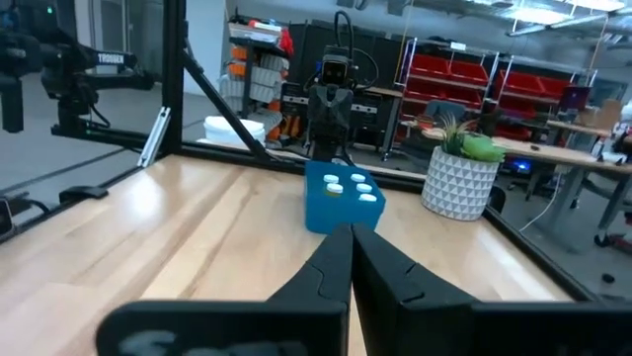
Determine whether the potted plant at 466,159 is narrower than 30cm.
yes

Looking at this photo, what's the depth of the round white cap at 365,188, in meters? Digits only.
0.550

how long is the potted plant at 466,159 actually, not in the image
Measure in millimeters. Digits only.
177

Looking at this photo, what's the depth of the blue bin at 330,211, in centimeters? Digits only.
48.5

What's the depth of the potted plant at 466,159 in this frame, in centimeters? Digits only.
60.9

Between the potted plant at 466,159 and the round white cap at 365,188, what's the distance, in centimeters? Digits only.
21.7

